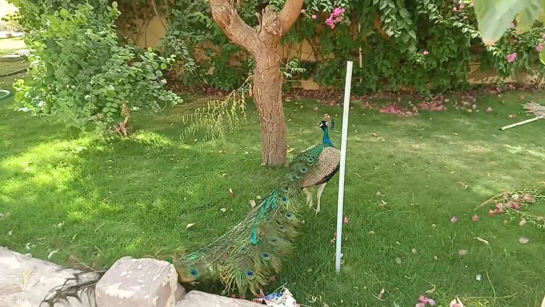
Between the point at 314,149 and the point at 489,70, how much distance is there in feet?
12.6

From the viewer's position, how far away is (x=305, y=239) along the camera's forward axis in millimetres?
2531

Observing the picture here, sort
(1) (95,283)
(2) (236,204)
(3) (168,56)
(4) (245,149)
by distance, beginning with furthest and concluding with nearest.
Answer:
1. (3) (168,56)
2. (4) (245,149)
3. (2) (236,204)
4. (1) (95,283)

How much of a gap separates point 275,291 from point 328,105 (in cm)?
345

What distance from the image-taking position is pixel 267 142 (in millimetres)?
3395

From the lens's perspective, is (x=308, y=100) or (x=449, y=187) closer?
(x=449, y=187)

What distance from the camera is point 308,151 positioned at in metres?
2.76

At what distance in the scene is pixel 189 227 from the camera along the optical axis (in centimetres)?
267

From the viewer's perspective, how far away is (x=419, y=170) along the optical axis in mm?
3451

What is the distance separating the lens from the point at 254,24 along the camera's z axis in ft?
17.3

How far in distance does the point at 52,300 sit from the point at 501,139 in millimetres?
3878

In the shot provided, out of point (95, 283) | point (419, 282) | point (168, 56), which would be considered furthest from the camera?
point (168, 56)

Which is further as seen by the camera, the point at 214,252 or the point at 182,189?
the point at 182,189

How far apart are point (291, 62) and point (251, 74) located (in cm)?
40

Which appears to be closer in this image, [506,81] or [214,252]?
[214,252]

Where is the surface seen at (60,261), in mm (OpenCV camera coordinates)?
(-1138, 576, 2400)

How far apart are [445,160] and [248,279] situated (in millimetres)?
2359

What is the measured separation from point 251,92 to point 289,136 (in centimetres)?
91

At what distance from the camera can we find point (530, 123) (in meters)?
4.41

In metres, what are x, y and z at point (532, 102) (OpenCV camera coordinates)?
(2.96, -0.57, 5.09)

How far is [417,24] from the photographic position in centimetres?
500

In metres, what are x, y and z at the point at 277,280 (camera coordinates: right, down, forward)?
(0.03, 0.62, 2.18)

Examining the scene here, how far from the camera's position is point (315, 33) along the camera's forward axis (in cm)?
532
